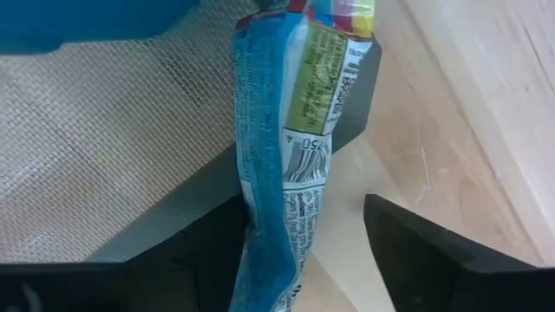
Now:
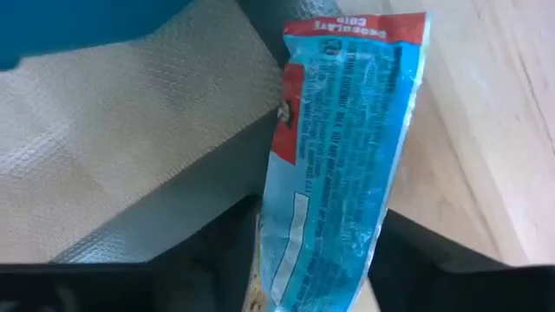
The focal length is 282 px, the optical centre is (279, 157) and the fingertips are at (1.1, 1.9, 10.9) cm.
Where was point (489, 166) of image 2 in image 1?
[506, 141]
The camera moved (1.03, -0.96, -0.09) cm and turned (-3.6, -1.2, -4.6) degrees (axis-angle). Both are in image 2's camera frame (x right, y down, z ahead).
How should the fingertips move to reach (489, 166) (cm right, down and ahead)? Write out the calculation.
Match in image 1: (506, 141)
Lens distortion: small
With the camera's turn undone = (506, 141) rotated by (3.6, 1.2, 4.6) degrees = (518, 142)
Shift in x = 518 − 489 = 29 px
Pixels from centre = 518 − 279 = 239 px
Depth = (focal length × move right − pixels from centre × move ahead) ÷ shift = (282 × 1.03 − 239 × (-0.09)) ÷ 29 = (290.46 − (-21.51)) ÷ 29 = 311.97 ÷ 29 = 10.8 cm
Right of the camera ≈ 8.2 cm
Down from the camera ≈ 0.4 cm
From the fingertips = (right, down, depth) − fingertips = (8.2, 0.4, 10.8) − (1.1, 1.9, 10.9) = (7.1, -1.5, -0.1) cm
Between the fingers? no
